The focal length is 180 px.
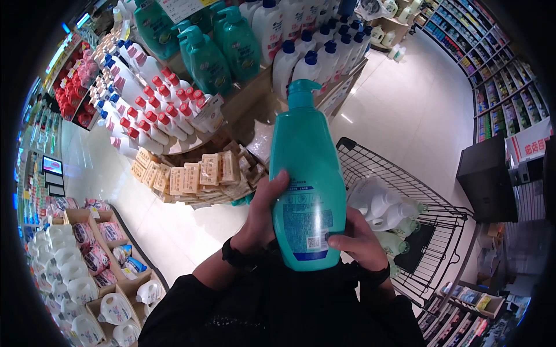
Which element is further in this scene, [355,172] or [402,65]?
[402,65]

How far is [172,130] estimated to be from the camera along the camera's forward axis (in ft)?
1.27

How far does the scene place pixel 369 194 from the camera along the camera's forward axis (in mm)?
689

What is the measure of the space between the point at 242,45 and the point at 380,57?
2.45 m

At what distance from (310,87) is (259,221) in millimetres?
191

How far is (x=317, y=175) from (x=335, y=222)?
68 millimetres

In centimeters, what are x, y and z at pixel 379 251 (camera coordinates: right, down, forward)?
(14.4, 11.1, 23.6)

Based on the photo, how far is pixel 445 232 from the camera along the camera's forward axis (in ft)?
1.89

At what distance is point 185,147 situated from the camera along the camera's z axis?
18.38 inches

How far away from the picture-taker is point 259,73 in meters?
0.52

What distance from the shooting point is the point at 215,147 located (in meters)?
0.68

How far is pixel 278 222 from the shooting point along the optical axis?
0.745 feet

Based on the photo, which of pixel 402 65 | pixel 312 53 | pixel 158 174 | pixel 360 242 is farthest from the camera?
pixel 402 65

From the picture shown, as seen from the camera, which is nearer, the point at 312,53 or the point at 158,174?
the point at 312,53

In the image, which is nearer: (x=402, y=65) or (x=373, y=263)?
(x=373, y=263)

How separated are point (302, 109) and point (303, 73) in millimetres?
351

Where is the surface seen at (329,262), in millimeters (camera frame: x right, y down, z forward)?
(62, 117, 232)

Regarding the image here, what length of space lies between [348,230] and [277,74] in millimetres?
524

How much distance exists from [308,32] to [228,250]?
0.66m

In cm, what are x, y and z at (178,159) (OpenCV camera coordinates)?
(-42.9, -8.4, 61.1)

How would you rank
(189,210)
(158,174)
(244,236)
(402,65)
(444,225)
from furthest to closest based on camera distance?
(402,65) > (189,210) > (444,225) > (158,174) > (244,236)

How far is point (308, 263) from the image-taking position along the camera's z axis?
22.8 centimetres

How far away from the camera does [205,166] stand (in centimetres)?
46.1
